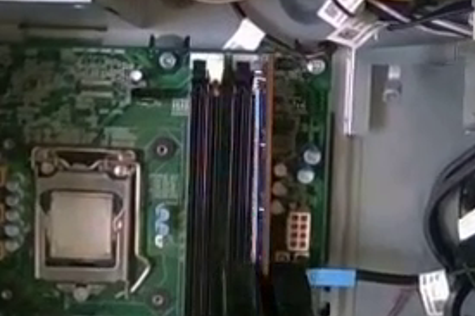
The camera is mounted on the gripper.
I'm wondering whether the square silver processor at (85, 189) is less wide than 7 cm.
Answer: Yes
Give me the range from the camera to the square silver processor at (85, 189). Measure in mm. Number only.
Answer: 332
